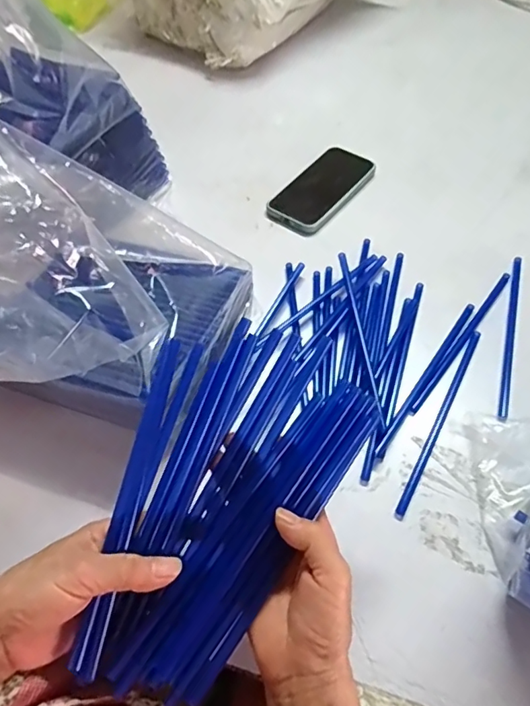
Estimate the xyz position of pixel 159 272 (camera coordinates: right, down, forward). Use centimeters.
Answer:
(-9.7, -7.4, 47.0)

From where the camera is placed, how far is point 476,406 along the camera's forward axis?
0.50m

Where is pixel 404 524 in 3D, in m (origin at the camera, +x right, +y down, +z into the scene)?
(0.121, 0.148, 0.440)

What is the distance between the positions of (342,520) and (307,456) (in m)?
0.14

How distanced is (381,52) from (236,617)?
87.7cm

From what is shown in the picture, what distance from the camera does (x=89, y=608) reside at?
0.31m

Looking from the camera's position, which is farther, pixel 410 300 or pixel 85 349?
pixel 410 300

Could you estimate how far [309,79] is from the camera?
834 millimetres

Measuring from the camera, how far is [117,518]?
33.4 centimetres

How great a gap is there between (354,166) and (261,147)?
0.16 m

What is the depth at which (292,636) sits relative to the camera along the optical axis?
306 millimetres

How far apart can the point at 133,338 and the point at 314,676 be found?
271mm

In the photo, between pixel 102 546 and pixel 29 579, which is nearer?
pixel 29 579

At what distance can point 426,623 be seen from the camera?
1.313 ft

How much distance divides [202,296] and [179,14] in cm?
65.8

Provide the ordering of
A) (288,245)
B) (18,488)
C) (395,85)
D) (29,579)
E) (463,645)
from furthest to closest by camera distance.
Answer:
(395,85) > (288,245) > (18,488) > (463,645) > (29,579)

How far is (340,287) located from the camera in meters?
0.57

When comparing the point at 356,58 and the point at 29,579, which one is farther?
the point at 356,58

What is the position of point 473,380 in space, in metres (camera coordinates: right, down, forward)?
(0.210, 0.028, 0.512)

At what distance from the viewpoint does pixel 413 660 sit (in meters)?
0.39

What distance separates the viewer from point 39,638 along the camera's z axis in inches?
11.77

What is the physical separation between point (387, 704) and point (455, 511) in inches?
6.29

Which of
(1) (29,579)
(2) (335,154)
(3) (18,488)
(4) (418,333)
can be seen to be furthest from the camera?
(2) (335,154)
